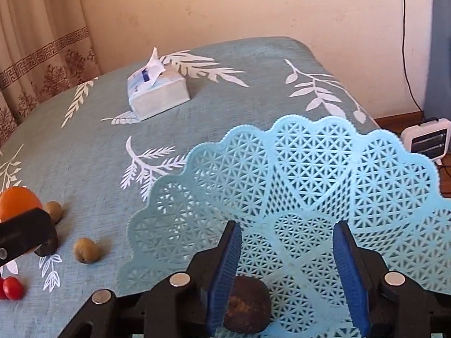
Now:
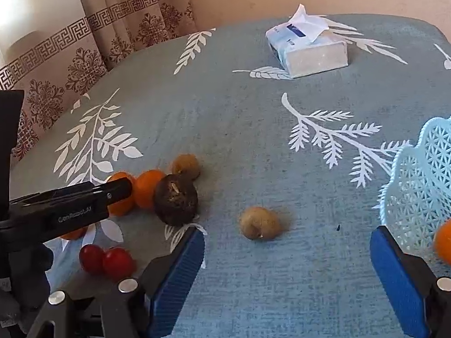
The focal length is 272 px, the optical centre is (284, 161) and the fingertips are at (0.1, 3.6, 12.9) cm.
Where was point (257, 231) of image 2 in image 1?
[80, 256]
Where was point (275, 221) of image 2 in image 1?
[93, 248]
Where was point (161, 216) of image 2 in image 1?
[34, 250]
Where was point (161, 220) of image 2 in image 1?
[36, 254]
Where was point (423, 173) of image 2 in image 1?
[193, 195]
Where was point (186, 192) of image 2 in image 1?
[46, 230]
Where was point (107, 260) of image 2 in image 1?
[4, 286]
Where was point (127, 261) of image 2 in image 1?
[16, 287]
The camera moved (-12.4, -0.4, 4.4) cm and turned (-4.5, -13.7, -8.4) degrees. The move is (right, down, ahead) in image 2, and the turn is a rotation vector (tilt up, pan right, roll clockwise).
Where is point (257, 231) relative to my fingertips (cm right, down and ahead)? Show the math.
In image 1: (80, 256)
Lens distortion: too large to triangulate
Estimated depth: about 18.4 cm
Right of the camera: about -1.9 cm
Down from the camera: about 4.9 cm
Offset = (right, down, depth) - fingertips = (-1.9, 4.9, 18.4) - (0.1, 3.6, 12.9) = (-2.0, 1.3, 5.5) cm
Would the fingertips close on that exact spot? no
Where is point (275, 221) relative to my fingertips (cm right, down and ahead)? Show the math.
In image 1: (93, 248)
Lens distortion: too large to triangulate
Estimated depth: about 19.0 cm
Right of the camera = (x - centre x) * depth / focal length = (275 - 284) * 19.0 / 272 = -0.6 cm
Down from the camera = (y - centre y) * depth / focal length = (221 - 161) * 19.0 / 272 = 4.2 cm
Offset = (right, down, depth) - fingertips = (-0.6, 4.2, 19.0) - (0.1, 3.6, 12.9) = (-0.7, 0.6, 6.1) cm
Would the fingertips close on that exact spot? no
